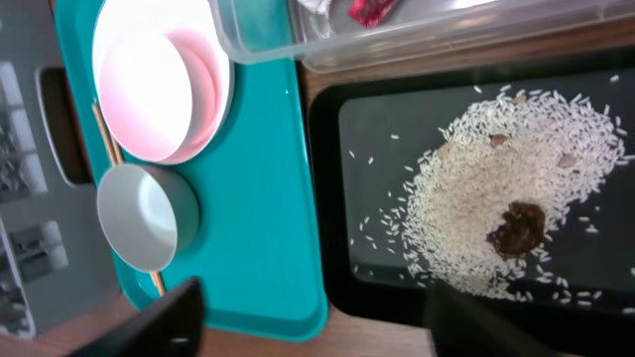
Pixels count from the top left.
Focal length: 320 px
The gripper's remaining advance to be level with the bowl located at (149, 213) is 0.26 m.
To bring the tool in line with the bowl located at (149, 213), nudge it left.
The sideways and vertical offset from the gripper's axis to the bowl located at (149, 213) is 0.20 m left and 0.13 m down.
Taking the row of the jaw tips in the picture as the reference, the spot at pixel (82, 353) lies below it.
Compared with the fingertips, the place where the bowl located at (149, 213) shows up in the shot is higher.
